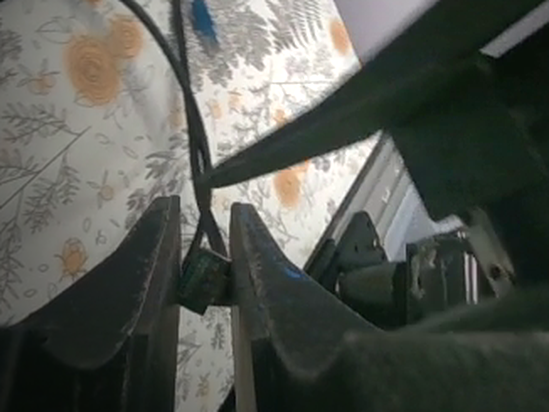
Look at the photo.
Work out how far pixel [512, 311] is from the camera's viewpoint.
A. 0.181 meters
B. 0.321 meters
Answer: A.
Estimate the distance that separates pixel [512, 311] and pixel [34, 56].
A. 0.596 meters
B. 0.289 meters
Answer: B.
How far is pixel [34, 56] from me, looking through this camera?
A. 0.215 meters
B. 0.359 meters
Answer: B.
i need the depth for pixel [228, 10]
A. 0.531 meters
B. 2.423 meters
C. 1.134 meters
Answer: A.
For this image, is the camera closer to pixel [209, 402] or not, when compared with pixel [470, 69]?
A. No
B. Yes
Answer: A.
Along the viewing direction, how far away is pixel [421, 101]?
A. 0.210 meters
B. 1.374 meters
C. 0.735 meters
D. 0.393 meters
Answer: A.
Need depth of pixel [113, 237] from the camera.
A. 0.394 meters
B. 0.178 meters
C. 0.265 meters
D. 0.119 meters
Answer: A.
